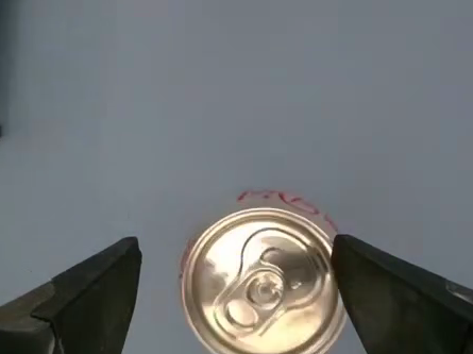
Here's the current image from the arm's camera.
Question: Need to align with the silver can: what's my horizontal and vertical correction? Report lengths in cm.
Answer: Needs 0.9 centimeters right and 1.9 centimeters down to point at the silver can.

